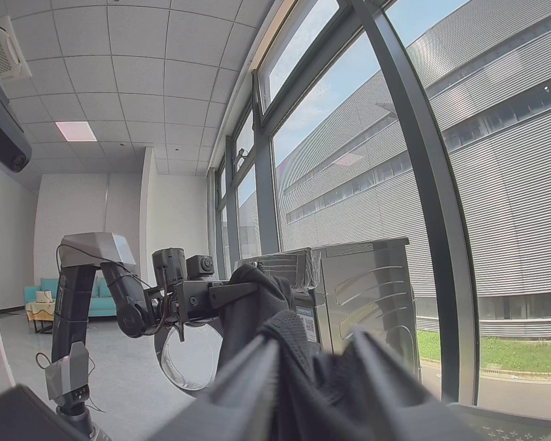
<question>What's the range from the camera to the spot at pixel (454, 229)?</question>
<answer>51.2 cm</answer>
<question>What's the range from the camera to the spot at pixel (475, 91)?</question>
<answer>43.8 cm</answer>
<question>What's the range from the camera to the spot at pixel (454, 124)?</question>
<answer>53.3 cm</answer>
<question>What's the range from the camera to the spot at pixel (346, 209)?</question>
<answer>109.1 cm</answer>
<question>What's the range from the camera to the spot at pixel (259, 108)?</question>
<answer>220.3 cm</answer>
